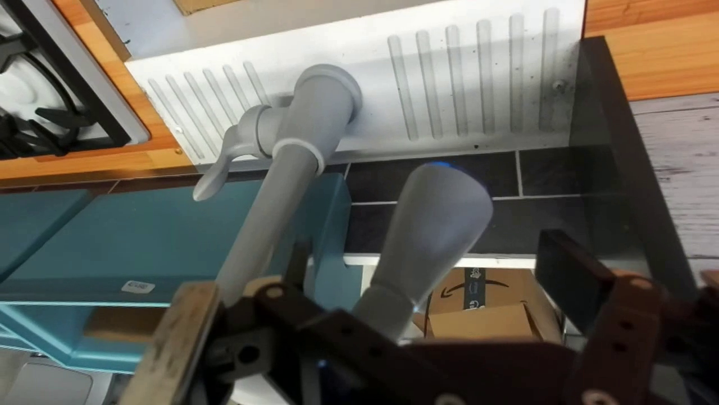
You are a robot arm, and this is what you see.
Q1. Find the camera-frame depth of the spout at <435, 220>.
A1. approximately 16.9 cm

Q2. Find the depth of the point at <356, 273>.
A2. approximately 30.6 cm

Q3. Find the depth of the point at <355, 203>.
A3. approximately 31.8 cm

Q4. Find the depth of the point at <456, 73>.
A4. approximately 28.1 cm

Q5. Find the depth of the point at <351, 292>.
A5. approximately 29.3 cm

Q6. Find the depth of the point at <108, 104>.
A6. approximately 35.2 cm

